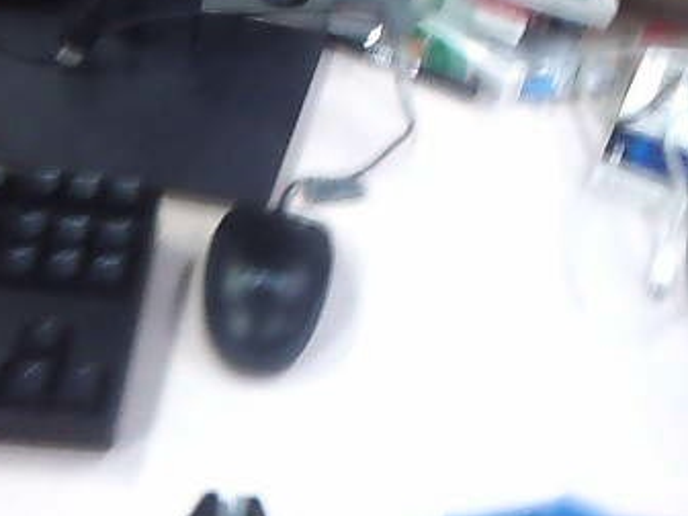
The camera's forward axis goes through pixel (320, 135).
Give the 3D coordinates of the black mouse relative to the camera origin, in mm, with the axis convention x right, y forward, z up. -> [-24, 441, -58]
